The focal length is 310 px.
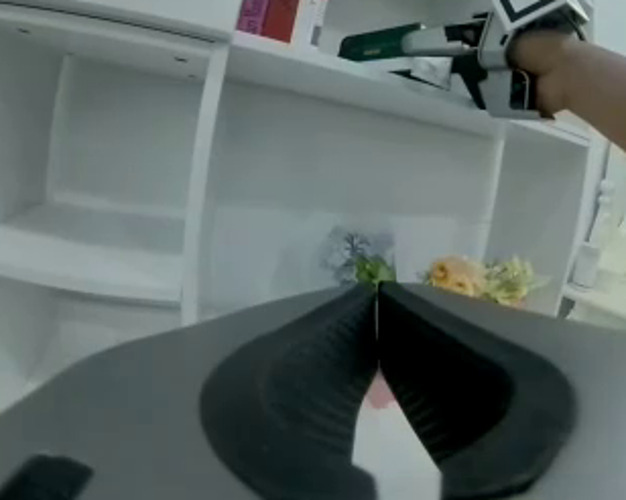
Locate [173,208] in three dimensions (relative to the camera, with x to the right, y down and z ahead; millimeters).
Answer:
(-239, -60, 524)

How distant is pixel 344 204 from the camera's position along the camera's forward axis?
61.4cm

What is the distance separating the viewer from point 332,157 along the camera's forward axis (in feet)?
1.870

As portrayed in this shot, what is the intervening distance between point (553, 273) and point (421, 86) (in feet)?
1.851

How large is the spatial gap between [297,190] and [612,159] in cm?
131.0

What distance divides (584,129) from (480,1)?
35.9 cm

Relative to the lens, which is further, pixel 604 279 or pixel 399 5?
pixel 604 279

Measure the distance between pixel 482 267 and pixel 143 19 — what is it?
54.0 cm

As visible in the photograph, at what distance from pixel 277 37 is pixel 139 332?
0.557m

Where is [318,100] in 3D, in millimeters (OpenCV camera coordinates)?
(2, -271, 521)

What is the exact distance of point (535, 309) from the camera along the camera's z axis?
0.644m

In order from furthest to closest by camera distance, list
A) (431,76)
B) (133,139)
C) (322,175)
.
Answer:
1. (322,175)
2. (133,139)
3. (431,76)

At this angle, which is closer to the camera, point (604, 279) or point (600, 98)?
point (600, 98)

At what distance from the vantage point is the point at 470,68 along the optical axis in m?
0.264

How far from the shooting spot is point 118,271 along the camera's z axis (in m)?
0.330

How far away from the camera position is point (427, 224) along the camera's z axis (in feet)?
2.277

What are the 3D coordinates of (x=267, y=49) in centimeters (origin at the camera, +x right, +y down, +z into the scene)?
(-5.2, -18.7, 25.5)

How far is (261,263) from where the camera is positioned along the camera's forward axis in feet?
2.005

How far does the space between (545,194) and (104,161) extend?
2.909ft

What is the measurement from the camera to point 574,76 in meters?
0.177

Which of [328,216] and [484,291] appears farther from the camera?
[328,216]

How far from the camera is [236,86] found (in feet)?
1.560

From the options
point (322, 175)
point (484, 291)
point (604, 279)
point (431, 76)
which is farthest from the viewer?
point (604, 279)
